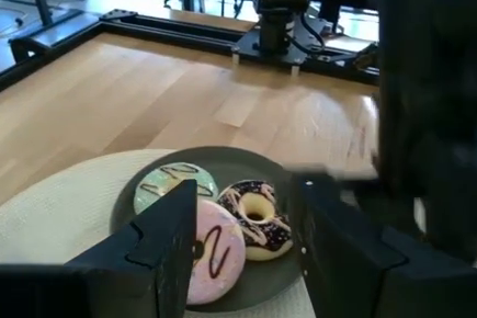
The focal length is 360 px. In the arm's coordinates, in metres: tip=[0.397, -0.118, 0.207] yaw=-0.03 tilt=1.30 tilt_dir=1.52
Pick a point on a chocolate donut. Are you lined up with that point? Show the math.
Chocolate donut: at (253, 213)
Spot straight below the gripper: below the image
Gap right in the image: about 0.040 m
Gap up in the image: about 0.151 m
Image right, in the arm's axes = (cos(yaw), sin(yaw)) = (cos(-0.03), sin(-0.03)) = (1.000, -0.030)
Image up, in the arm's axes = (-sin(yaw), cos(yaw)) = (0.030, 1.000)
Move = gap right * image right + gap up * image up = 0.040 * (1.000, -0.030) + 0.151 * (0.030, 1.000) = (0.045, 0.150) m
Goal = tip + move = (0.397, -0.118) + (0.045, 0.150) = (0.442, 0.032) m
Length of the move = sqrt(0.045^2 + 0.150^2) = 0.157 m
Lined up (within 0.02 m)? 0.157 >= 0.02, so no
